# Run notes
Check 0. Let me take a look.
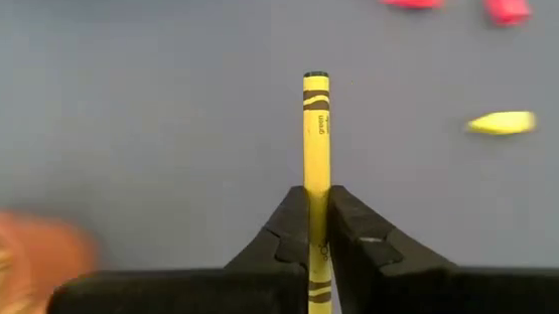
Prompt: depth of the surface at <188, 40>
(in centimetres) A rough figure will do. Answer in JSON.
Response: {"value_cm": 19}

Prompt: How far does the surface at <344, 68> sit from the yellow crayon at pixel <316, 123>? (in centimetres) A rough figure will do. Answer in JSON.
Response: {"value_cm": 9}

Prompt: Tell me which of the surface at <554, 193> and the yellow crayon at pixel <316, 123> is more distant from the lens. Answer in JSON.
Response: {"value": "surface at <554, 193>"}

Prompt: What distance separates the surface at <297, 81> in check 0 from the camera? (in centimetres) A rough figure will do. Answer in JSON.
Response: {"value_cm": 18}

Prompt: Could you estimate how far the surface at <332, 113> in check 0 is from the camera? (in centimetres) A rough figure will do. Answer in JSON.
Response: {"value_cm": 18}

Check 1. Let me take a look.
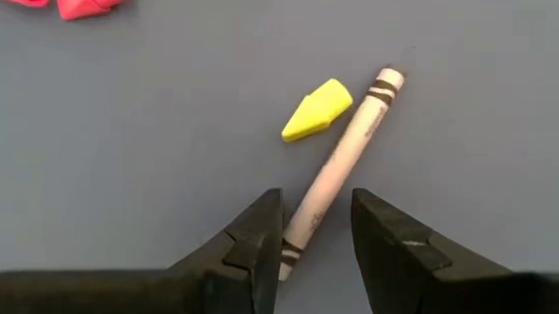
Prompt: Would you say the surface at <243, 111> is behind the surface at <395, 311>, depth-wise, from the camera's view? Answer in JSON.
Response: {"value": true}

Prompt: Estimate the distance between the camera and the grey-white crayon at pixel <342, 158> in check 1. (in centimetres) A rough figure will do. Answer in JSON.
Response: {"value_cm": 11}

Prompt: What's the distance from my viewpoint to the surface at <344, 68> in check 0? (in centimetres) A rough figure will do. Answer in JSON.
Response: {"value_cm": 18}

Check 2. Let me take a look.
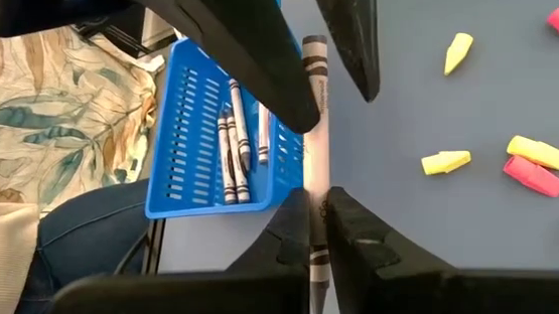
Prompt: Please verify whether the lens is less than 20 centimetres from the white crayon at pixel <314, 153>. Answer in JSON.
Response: {"value": true}

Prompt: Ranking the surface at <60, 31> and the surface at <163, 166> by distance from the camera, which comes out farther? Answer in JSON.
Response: {"value": "surface at <60, 31>"}

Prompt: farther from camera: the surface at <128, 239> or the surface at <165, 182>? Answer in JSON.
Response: {"value": "surface at <128, 239>"}

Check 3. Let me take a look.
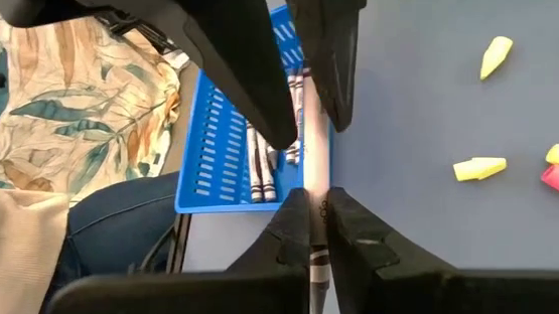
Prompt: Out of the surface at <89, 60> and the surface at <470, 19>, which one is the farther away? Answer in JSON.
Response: {"value": "surface at <89, 60>"}

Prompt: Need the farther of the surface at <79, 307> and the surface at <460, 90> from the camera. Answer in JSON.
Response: {"value": "surface at <460, 90>"}

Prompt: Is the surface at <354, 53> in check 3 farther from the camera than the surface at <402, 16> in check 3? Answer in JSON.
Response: {"value": false}

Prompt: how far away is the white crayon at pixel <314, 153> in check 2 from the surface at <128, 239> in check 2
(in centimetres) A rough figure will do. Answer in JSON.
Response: {"value_cm": 58}

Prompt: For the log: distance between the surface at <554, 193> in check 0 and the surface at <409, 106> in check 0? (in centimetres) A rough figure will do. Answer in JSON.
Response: {"value_cm": 9}

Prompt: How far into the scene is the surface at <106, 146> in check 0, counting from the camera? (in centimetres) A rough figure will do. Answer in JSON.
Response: {"value_cm": 19}

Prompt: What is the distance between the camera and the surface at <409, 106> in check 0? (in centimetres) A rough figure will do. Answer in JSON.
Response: {"value_cm": 17}

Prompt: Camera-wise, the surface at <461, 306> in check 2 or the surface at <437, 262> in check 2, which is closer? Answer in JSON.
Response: {"value": "surface at <461, 306> in check 2"}

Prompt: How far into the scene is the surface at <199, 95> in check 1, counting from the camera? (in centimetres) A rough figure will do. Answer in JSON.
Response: {"value_cm": 11}

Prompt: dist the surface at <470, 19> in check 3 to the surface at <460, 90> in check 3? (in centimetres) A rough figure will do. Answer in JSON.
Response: {"value_cm": 5}

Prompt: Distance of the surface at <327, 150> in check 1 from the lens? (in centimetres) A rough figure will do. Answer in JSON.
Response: {"value_cm": 11}

